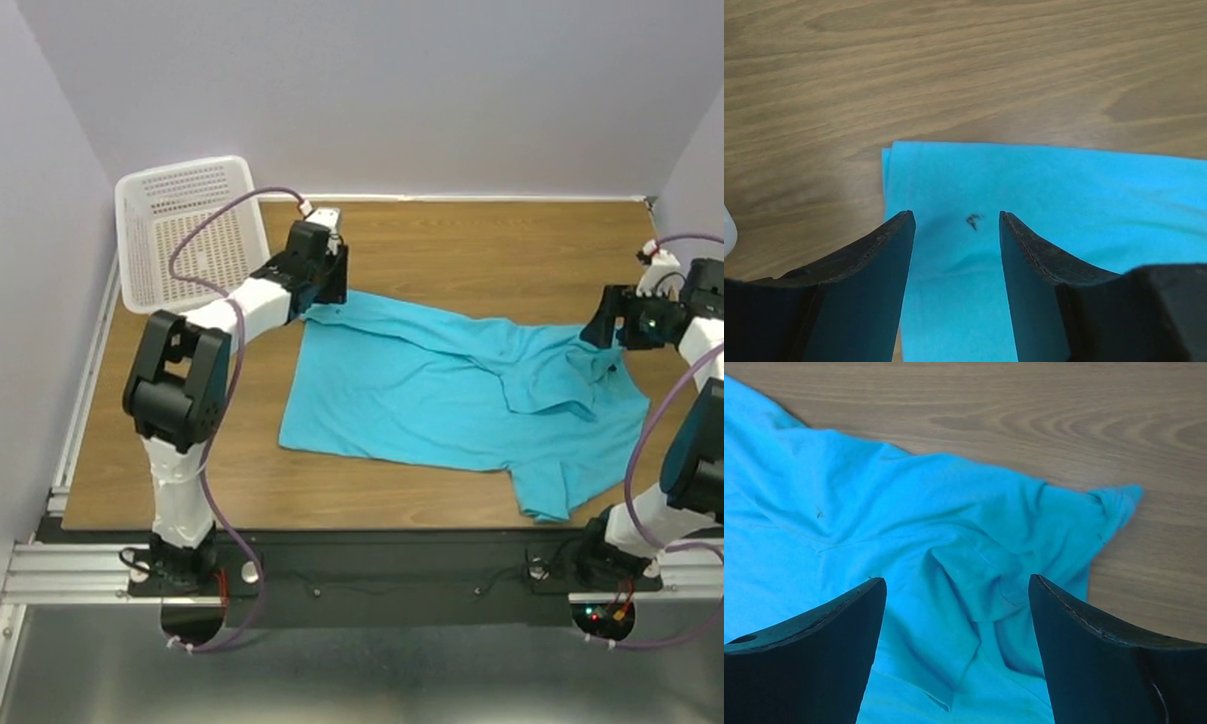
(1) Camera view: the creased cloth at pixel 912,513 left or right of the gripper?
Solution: left
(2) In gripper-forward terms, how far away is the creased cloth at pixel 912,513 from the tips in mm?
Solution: 90 millimeters in the pointing direction.
